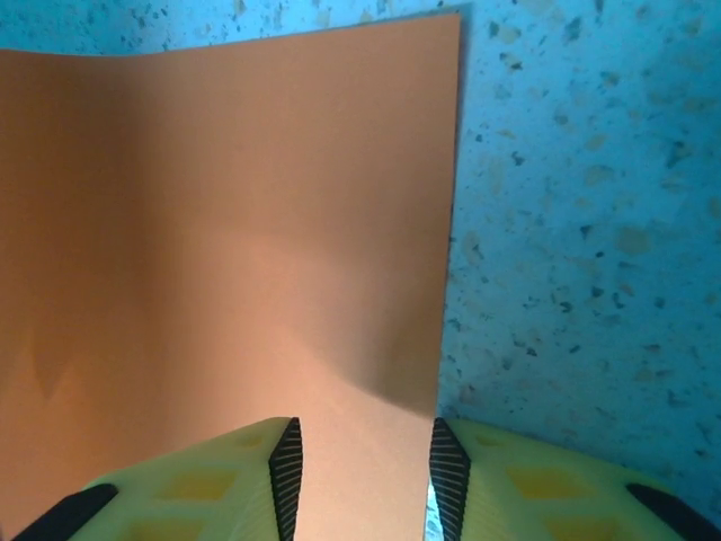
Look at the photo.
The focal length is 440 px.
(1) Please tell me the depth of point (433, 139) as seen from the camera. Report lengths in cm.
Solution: The camera is 7.5 cm from point (433, 139).
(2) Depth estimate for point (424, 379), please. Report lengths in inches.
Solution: 3.6 in or so.
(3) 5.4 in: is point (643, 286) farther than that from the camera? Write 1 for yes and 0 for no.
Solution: 0
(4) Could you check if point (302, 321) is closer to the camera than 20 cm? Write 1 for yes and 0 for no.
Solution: 1
